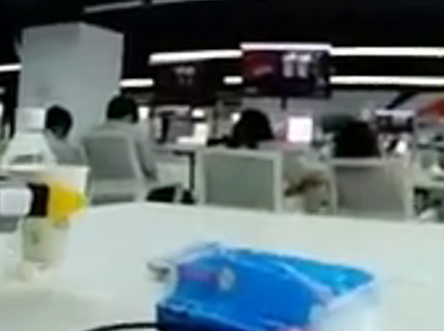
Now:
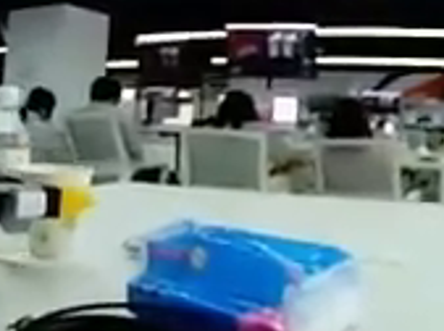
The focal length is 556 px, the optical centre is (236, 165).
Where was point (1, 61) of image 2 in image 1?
[15, 78]
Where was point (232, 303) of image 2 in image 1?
[260, 323]
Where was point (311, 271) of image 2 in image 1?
[337, 292]
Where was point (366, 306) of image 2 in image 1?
[386, 325]
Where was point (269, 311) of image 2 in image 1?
out of view
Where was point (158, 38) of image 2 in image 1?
[173, 57]
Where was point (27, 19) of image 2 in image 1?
[41, 37]
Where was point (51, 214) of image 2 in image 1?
moved
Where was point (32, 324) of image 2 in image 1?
out of view
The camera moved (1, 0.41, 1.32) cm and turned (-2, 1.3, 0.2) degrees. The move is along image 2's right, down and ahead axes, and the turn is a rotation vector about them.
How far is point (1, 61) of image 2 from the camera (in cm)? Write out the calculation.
Match in image 1: (15, 78)
Lens distortion: too large to triangulate
Depth by eye: about 498.6 cm
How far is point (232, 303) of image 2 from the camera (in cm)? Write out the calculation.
Match in image 1: (260, 323)
Lens distortion: too large to triangulate
Depth by eye: about 35.3 cm
